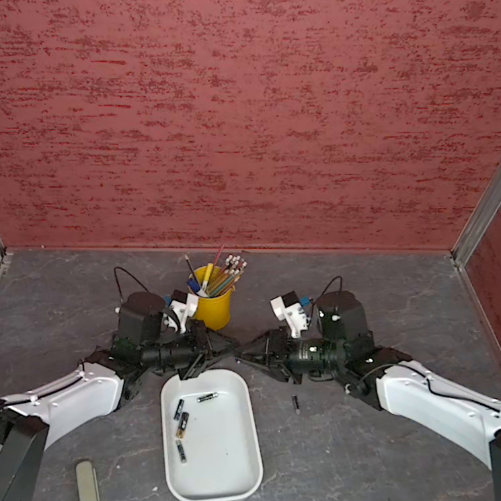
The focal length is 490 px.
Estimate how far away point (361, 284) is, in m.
1.173
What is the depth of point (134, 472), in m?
0.883
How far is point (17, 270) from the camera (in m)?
1.198
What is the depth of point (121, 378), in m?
0.656
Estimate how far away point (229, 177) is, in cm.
109.7
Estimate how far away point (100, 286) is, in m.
1.167
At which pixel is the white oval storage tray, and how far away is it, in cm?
(208, 417), 94.4 cm
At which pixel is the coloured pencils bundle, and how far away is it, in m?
(220, 276), 0.989 m
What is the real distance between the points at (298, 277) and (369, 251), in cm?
22.7
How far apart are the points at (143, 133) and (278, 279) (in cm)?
45.9
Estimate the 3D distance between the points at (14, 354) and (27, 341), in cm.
4.0
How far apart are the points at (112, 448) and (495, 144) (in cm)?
100.7
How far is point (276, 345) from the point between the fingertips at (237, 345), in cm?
8.8
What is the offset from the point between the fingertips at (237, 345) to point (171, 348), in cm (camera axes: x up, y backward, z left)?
0.3, 8.4, 10.7
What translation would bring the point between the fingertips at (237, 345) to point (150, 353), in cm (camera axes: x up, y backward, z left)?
-0.3, 9.7, 13.9
